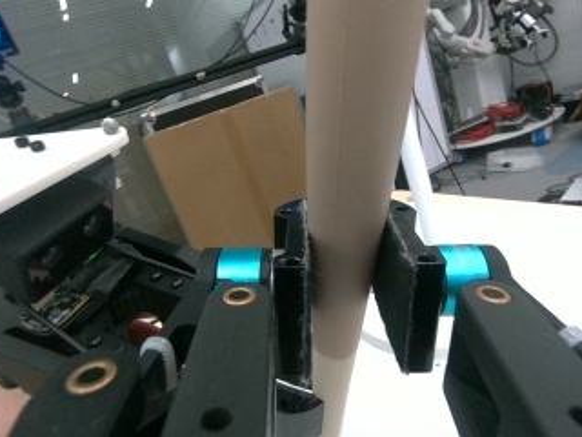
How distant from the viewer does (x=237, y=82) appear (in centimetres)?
205.0

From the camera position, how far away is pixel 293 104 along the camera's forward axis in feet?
6.30

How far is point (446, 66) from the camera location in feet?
9.43

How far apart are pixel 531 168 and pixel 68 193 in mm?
2588

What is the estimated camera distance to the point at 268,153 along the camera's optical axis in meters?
1.85

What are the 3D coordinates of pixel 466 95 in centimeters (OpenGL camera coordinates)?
(131.6, 92.0, -292.0)

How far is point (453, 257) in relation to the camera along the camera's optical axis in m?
0.08

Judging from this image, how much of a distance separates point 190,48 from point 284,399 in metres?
2.83

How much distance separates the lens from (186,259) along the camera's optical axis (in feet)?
0.58

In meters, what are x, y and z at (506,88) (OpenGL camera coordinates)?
(1.714, 1.035, -3.085)

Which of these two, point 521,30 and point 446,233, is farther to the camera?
point 521,30

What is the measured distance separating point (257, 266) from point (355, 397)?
259mm

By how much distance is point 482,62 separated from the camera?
2793mm

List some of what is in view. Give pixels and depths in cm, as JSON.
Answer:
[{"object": "wider shaft", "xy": [355, 172], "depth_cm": 7.7}]

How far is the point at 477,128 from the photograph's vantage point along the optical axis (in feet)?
8.90

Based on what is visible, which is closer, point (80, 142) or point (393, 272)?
point (393, 272)

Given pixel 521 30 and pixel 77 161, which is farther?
pixel 521 30

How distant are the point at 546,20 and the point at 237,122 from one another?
97.97 inches
